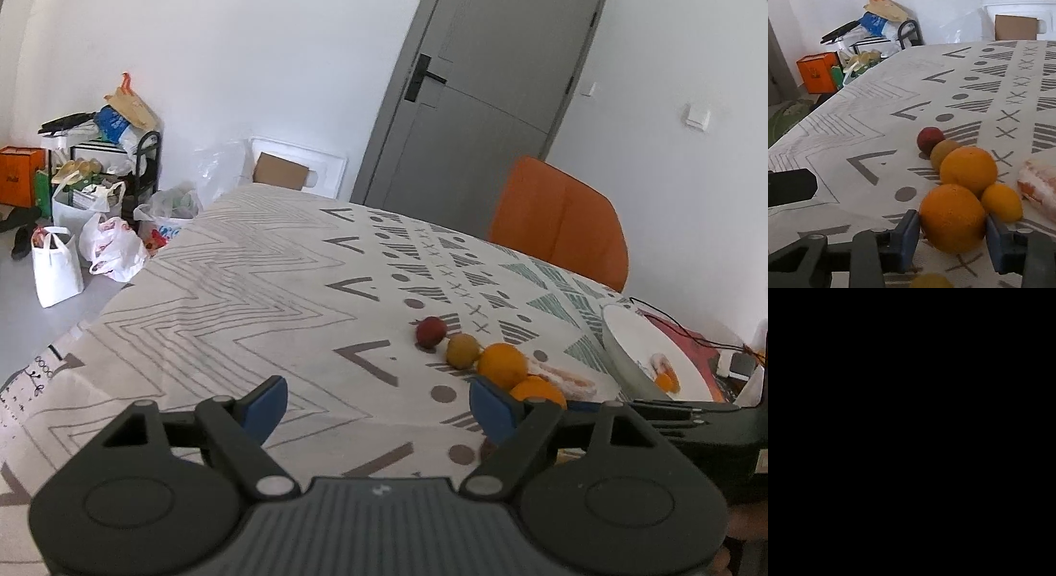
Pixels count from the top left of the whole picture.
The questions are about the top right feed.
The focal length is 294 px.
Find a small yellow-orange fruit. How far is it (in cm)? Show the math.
Location: (1002, 202)
Opposite edges: (984, 191), (1022, 215)
Span in pixels = sqrt((1022 - 984)^2 + (215 - 191)^2) = 45 px
Physical span ≈ 2.9 cm
Depth = focal length * physical span / span in pixels = 294 * 2.9 / 45 = 18.9 cm
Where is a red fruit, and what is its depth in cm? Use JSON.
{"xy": [930, 138], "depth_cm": 24.4}
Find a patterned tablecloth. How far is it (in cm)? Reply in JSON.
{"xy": [1024, 85], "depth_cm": 31.4}
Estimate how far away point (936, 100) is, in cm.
32.4
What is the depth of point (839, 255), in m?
0.084
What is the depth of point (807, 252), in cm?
7.7
